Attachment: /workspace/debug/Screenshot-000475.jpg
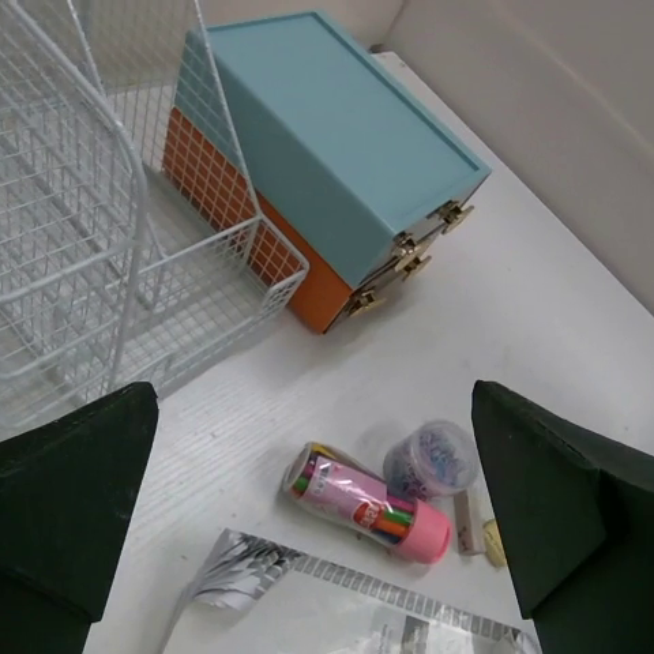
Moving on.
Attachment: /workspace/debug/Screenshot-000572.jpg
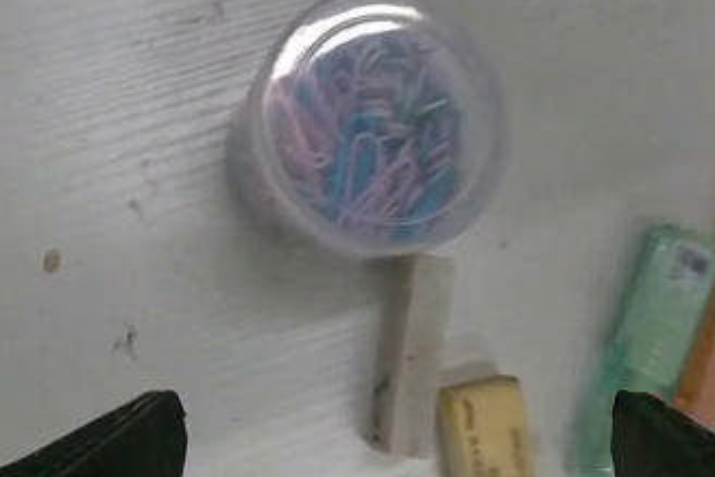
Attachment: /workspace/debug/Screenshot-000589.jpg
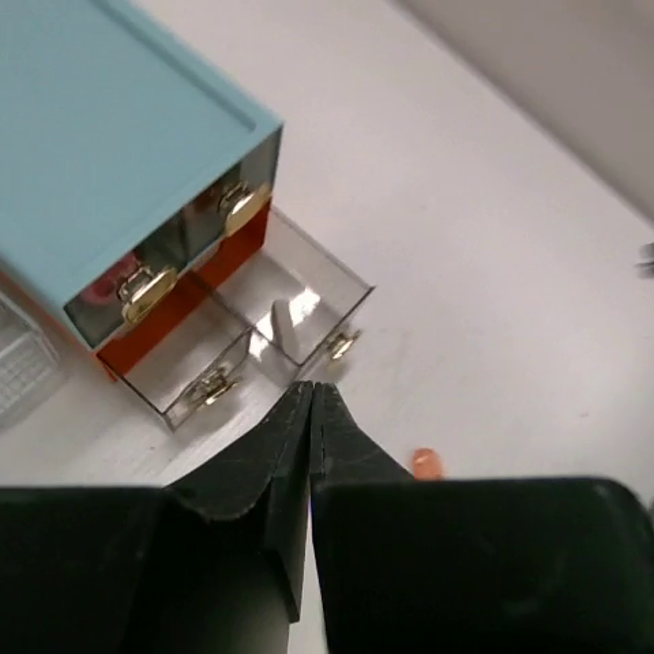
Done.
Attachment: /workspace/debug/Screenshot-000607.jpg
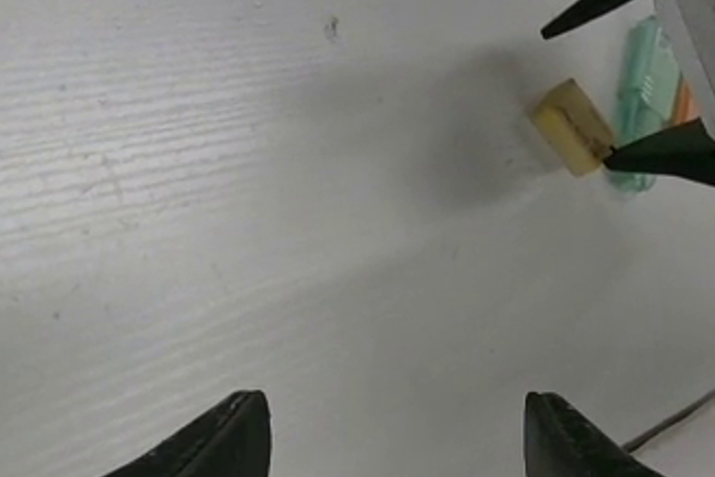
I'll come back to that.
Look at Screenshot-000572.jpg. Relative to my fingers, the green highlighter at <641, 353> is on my right.
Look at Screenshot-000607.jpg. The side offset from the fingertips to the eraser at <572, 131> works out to 0.065 metres to the right.
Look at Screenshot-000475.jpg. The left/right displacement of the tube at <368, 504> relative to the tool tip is 0.033 metres to the right.
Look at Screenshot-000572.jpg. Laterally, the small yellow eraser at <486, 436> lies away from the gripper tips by 0.024 metres to the right.
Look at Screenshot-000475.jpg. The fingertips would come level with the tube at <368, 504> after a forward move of 0.065 metres.
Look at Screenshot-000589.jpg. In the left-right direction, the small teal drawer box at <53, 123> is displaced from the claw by 0.143 metres to the left.
